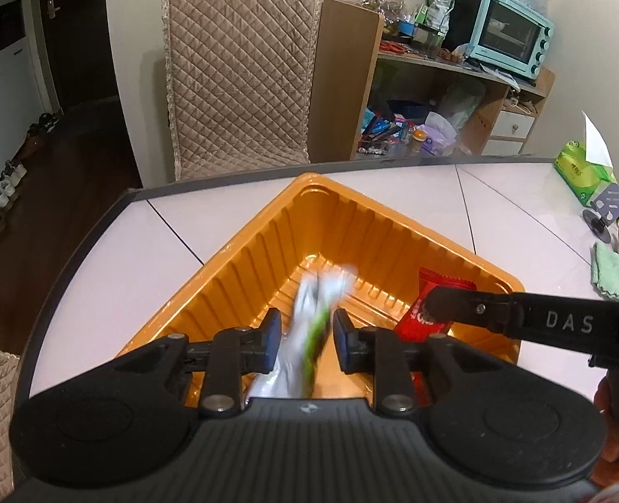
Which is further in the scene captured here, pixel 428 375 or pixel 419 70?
pixel 419 70

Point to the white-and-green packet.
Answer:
(312,330)

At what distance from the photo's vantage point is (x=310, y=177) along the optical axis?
0.252 m

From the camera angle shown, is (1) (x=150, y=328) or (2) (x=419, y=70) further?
(2) (x=419, y=70)

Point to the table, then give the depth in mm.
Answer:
(501, 211), 374 mm

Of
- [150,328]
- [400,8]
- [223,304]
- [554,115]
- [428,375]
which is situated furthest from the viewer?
[554,115]

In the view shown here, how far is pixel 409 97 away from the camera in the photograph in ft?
3.826

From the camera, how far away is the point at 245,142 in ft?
3.006

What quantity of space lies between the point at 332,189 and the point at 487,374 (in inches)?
8.00

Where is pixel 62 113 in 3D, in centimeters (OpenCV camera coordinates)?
(-219.5, -119.6, 184.0)

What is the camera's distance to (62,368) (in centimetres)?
18.4

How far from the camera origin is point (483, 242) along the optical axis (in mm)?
329

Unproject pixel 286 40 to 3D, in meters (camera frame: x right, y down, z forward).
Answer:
(-0.064, -0.588, 0.709)

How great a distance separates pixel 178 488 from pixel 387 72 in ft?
4.396

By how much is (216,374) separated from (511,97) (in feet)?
4.457

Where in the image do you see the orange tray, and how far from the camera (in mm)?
(250, 244), 208 mm

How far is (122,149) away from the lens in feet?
5.117

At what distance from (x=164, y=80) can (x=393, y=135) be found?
824 millimetres

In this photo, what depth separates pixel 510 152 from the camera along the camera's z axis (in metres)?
1.089

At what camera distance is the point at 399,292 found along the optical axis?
26.2cm
